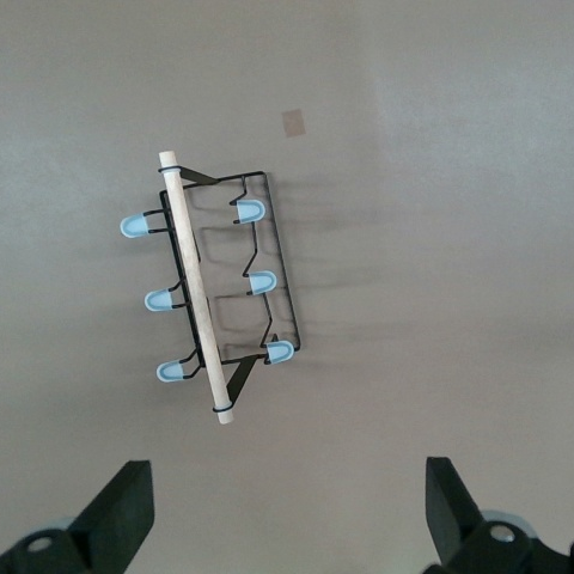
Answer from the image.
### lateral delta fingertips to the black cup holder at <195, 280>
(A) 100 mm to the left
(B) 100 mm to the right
(A) 100 mm to the left

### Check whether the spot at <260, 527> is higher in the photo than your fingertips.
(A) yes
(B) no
(B) no

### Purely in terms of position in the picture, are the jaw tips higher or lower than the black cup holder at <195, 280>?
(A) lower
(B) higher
(A) lower

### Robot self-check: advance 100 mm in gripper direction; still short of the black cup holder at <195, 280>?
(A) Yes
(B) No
(A) Yes

